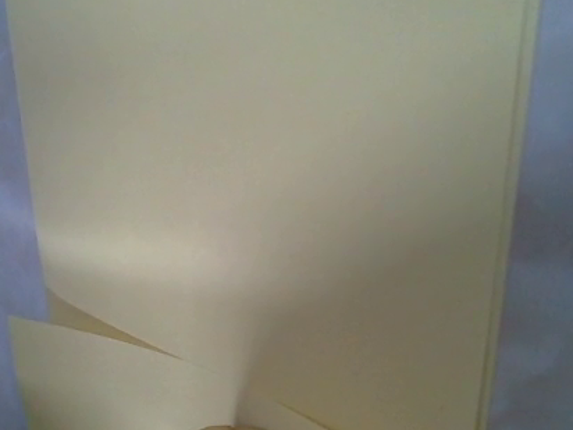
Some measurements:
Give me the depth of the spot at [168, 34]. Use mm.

Somewhere near 85 mm.

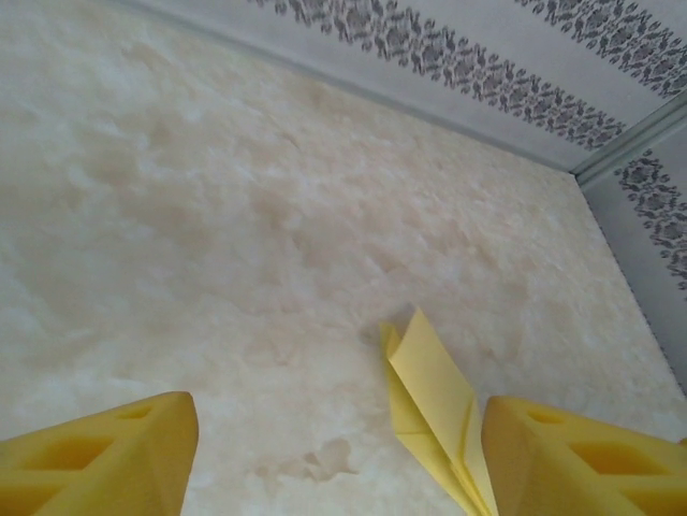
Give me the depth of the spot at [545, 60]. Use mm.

Somewhere near 606 mm.

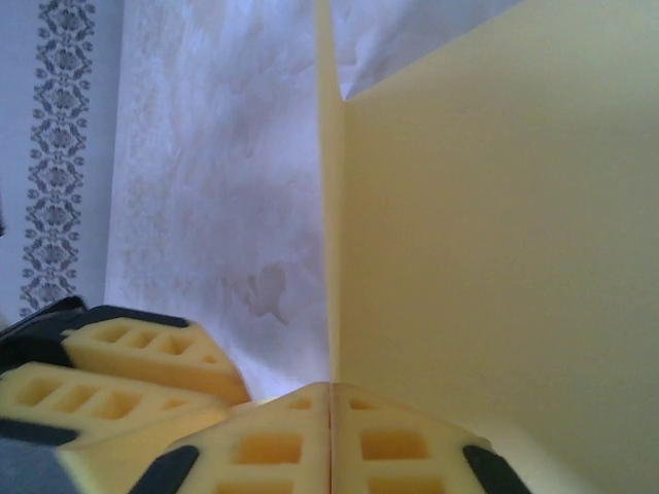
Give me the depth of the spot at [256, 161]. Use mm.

Somewhere near 213 mm.

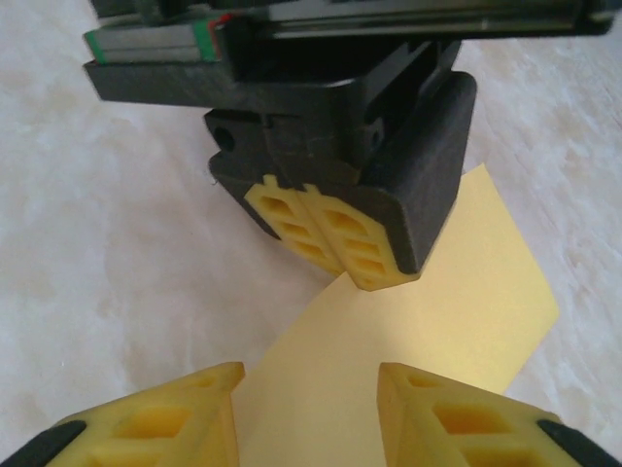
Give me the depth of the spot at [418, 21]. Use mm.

Somewhere near 49 mm.

